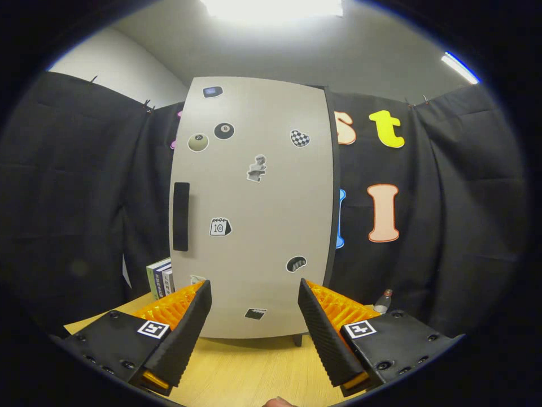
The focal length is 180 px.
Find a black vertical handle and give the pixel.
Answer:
(181, 216)

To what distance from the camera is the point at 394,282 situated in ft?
2.29

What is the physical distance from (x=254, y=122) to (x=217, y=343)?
729 mm

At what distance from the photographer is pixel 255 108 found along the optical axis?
0.31 meters

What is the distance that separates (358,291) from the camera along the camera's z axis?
735 mm

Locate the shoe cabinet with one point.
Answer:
(254,209)

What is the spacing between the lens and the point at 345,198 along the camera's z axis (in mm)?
778

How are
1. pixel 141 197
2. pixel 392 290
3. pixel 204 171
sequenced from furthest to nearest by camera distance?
pixel 141 197 > pixel 392 290 > pixel 204 171

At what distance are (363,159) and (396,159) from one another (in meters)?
0.19

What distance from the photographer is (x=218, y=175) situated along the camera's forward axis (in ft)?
0.98

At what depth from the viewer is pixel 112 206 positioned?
77.6 centimetres

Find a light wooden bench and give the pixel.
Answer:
[243,373]

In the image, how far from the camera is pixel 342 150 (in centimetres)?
80.6

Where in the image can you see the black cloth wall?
[457, 226]

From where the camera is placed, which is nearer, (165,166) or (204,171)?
(204,171)

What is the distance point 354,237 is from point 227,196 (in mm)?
663

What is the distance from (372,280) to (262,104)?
3.013 ft

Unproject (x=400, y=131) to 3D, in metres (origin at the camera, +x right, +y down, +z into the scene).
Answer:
(0.723, -0.459, 0.764)

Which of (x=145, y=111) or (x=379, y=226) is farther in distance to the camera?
(x=145, y=111)

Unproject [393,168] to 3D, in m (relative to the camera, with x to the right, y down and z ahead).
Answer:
(0.606, -0.205, 0.757)

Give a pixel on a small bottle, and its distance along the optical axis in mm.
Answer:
(383, 300), 463 mm

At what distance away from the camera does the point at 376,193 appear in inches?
29.96
